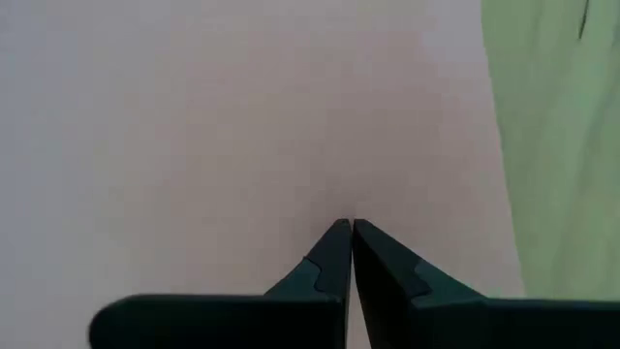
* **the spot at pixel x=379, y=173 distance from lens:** 11 centimetres
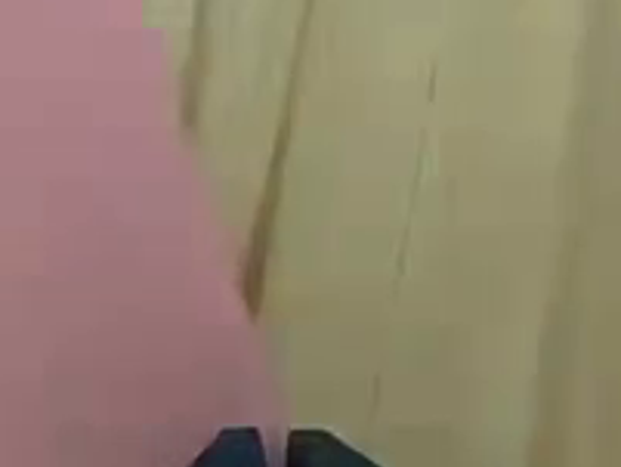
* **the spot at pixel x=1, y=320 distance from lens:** 11 centimetres
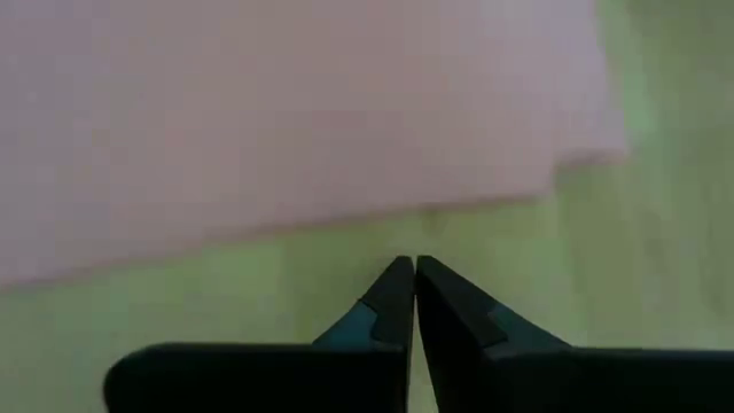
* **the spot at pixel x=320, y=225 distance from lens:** 11 centimetres
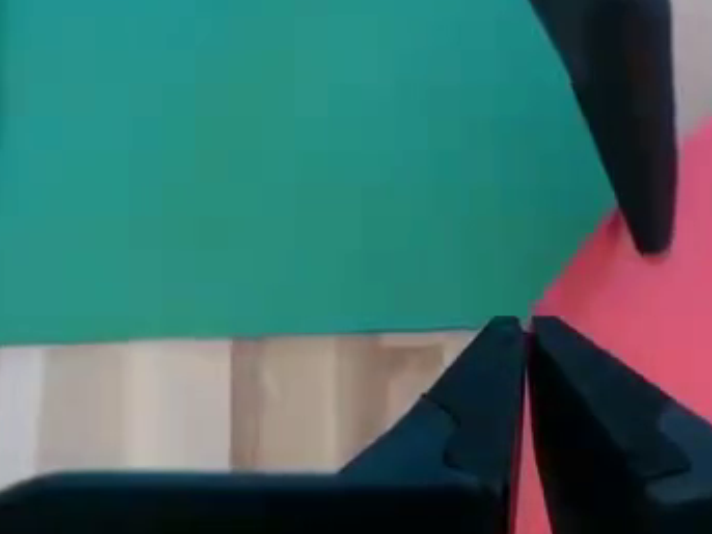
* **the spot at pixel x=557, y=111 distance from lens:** 26 centimetres
